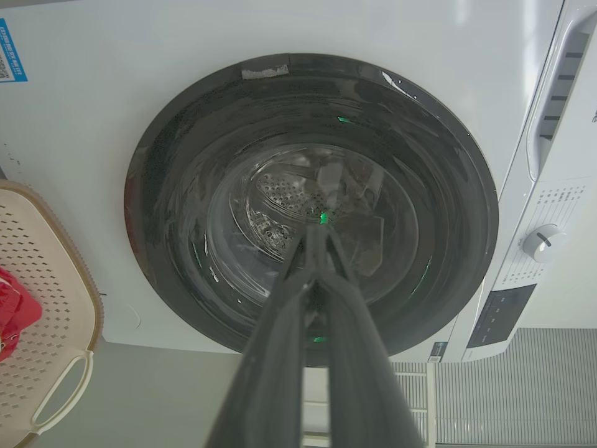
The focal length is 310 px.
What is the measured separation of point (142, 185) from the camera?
401 millimetres

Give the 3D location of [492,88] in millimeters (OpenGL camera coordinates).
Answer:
(215, 151, -315)

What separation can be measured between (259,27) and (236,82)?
6.1 centimetres

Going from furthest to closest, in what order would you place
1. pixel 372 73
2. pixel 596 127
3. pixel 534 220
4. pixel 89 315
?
1. pixel 89 315
2. pixel 534 220
3. pixel 596 127
4. pixel 372 73

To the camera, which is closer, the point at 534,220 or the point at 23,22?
the point at 23,22

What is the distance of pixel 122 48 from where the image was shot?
0.341m

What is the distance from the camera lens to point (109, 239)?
0.513 metres

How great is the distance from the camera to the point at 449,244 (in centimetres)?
40.0

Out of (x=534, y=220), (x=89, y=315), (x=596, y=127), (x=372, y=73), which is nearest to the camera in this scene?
(x=372, y=73)

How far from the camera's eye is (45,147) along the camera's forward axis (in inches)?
16.90

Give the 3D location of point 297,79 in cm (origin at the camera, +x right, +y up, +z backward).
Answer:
(-0.1, 14.5, -30.2)

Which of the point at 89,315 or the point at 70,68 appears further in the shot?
the point at 89,315

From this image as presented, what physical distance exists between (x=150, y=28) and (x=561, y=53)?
1.448 ft

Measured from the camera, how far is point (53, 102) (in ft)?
1.282

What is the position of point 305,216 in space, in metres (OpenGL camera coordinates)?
(0.010, 0.012, -0.477)

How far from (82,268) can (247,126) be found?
13.35 inches

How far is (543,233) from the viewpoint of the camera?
421mm

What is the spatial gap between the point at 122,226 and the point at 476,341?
674mm

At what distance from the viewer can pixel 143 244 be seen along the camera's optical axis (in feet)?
1.477

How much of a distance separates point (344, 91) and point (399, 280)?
29.5 cm

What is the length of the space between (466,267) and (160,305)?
21.00 inches

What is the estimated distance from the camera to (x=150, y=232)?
17.39 inches

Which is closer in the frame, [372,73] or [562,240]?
[372,73]
